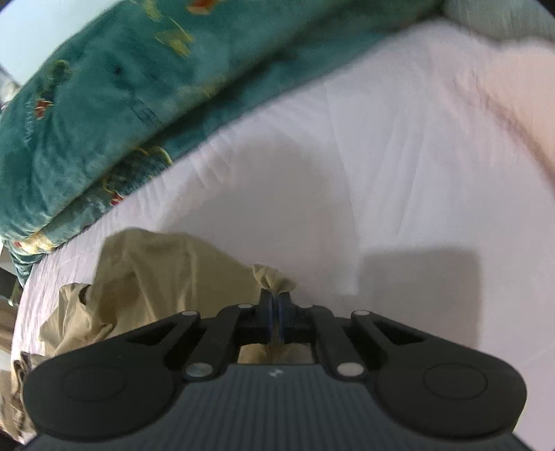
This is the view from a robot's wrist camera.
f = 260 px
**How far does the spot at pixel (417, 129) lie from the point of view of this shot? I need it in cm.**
approximately 21.4 cm

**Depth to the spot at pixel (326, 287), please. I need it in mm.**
approximately 194 mm

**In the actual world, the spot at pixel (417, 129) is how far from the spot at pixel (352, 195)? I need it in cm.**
approximately 10.1 cm

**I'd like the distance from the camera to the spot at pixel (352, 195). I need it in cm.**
approximately 21.9 cm

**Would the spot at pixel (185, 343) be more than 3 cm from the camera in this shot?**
yep

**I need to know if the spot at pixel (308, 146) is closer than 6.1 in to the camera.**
nope

